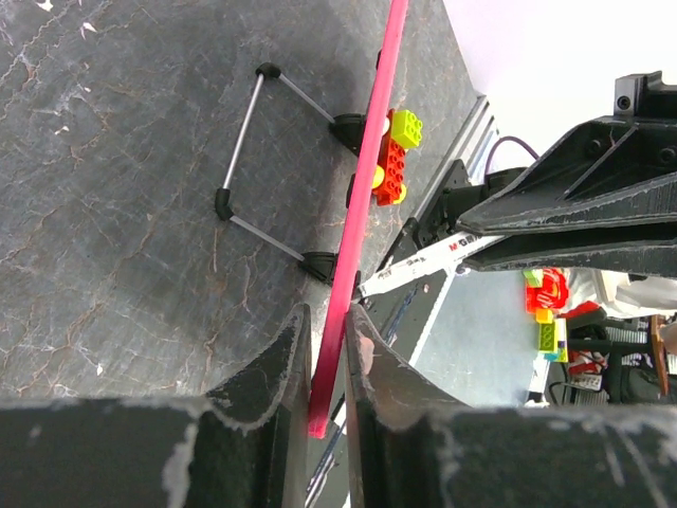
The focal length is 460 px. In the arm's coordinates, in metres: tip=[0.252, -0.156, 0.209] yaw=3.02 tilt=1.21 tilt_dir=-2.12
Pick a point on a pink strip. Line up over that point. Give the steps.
Pink strip: at (358, 211)
Where the gripper would land: (88, 317)
Gap right in the picture ~ -0.002 m
Gap up in the picture ~ 0.030 m
Picture right, in the arm's axes = (cos(yaw), sin(yaw)) = (cos(3.02), sin(3.02)) = (-0.993, 0.121)
Picture up, in the arm's axes = (-sin(yaw), cos(yaw)) = (-0.121, -0.993)
Move = gap right * picture right + gap up * picture up = -0.002 * (-0.993, 0.121) + 0.030 * (-0.121, -0.993) = (-0.002, -0.030) m
Goal = tip + move = (0.252, -0.156) + (-0.002, -0.030) = (0.250, -0.186) m
Distance to move = sqrt((-0.002)**2 + (-0.030)**2) = 0.030 m
Lined up before moving (within 0.02 m)? 0.030 >= 0.02, so no
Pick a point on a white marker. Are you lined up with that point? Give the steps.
White marker: at (445, 253)
Where the gripper would land: (88, 317)
Gap right in the picture ~ 0.052 m
Gap up in the picture ~ 0.022 m
Picture right, in the arm's axes = (cos(yaw), sin(yaw)) = (cos(3.02), sin(3.02)) = (-0.993, 0.121)
Picture up, in the arm's axes = (-sin(yaw), cos(yaw)) = (-0.121, -0.993)
Move = gap right * picture right + gap up * picture up = 0.052 * (-0.993, 0.121) + 0.022 * (-0.121, -0.993) = (-0.054, -0.016) m
Goal = tip + move = (0.252, -0.156) + (-0.054, -0.016) = (0.198, -0.172) m
Distance to move = sqrt((-0.054)**2 + (-0.016)**2) = 0.056 m
Lined up (within 0.02 m)? 0.056 >= 0.02, so no
